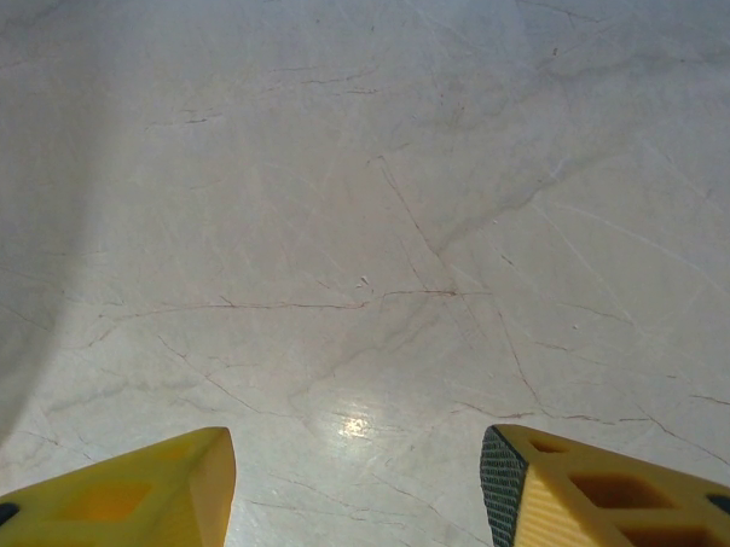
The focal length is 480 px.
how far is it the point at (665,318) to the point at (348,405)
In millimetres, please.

I get 124 millimetres.

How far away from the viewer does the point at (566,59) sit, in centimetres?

The point at (566,59) sits about 15.6 centimetres away.

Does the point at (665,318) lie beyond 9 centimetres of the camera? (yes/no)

yes

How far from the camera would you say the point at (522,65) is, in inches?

Somewhere near 6.3 inches.

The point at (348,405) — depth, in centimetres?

Maybe 20.4 centimetres.

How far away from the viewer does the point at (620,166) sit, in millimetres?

That's 158 millimetres.

